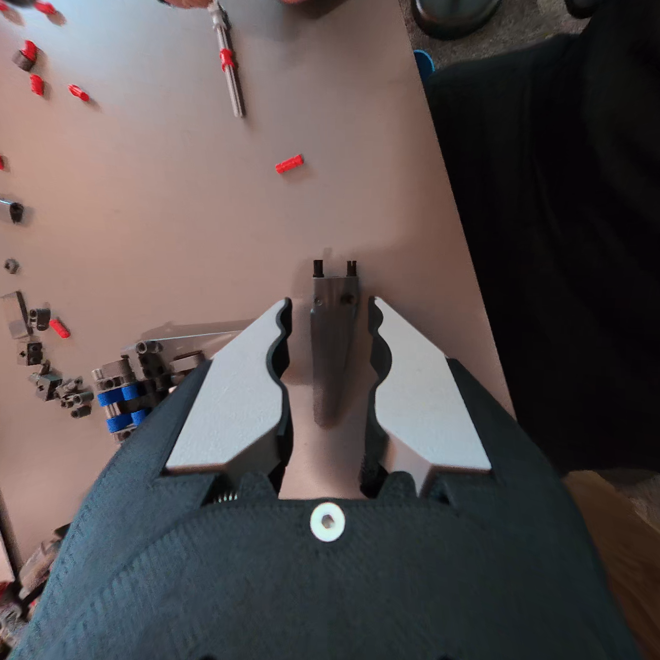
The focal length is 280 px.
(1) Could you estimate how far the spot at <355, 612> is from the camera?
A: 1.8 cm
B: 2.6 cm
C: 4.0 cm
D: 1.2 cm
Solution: C
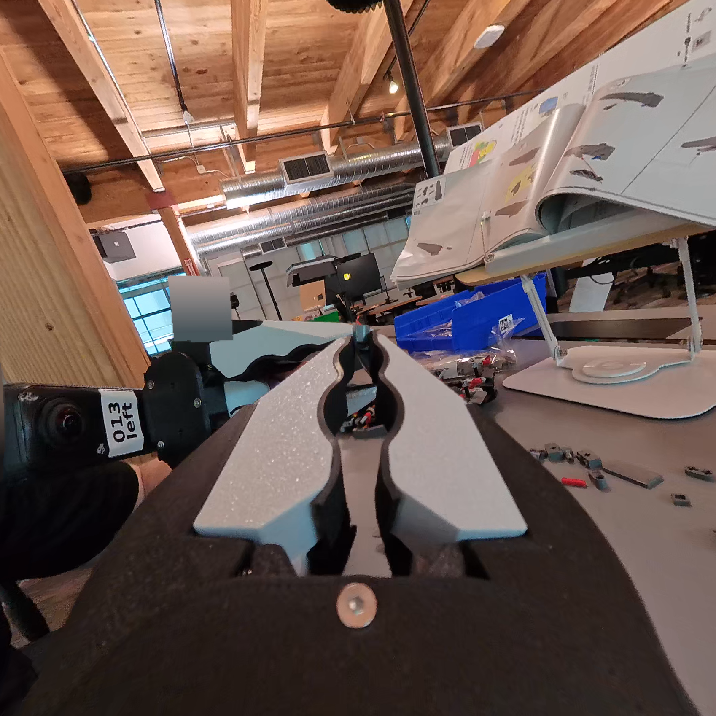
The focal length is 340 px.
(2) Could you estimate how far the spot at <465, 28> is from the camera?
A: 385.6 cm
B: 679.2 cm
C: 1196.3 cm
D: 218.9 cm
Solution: A
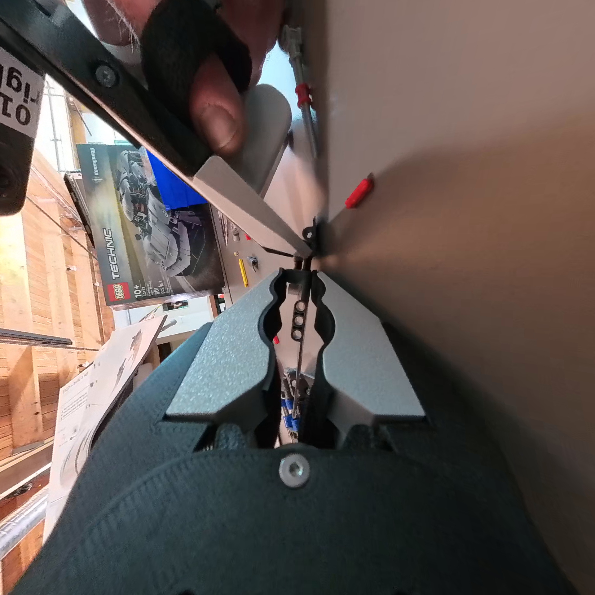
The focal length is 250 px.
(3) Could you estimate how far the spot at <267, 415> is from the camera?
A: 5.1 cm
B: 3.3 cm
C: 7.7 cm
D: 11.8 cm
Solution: C
